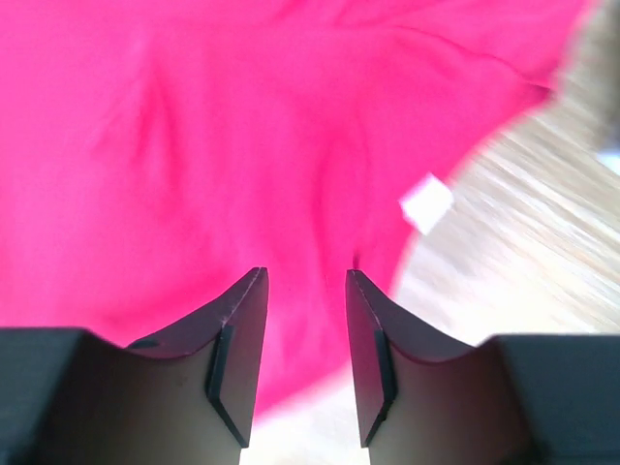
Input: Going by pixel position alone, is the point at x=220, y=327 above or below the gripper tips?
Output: below
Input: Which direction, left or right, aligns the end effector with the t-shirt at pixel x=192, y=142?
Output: left
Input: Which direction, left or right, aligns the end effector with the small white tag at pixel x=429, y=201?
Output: right
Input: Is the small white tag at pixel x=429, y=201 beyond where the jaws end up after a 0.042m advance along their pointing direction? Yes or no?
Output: yes
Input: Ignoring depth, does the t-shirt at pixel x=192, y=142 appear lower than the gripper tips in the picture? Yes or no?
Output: no
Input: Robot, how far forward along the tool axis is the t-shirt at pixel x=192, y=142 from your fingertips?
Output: 3.9in
